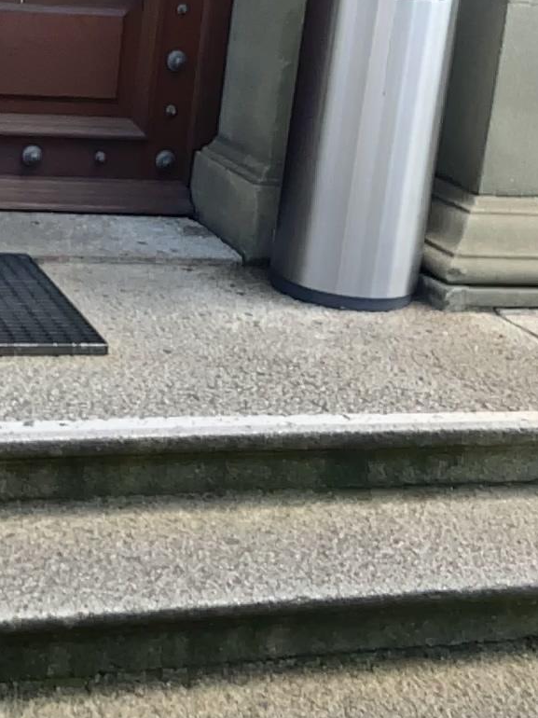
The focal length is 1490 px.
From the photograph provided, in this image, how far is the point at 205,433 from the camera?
2.85 m

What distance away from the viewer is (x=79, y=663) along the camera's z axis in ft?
8.33

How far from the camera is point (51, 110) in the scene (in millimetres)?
4182

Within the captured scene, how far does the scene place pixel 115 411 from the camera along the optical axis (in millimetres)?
2824

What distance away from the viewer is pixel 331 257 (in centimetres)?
368

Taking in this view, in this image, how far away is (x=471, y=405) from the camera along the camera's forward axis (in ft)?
10.6

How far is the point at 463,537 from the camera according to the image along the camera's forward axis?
2909mm

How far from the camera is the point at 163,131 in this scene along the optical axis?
4.35 meters

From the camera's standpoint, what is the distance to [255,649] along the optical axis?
2.66 metres
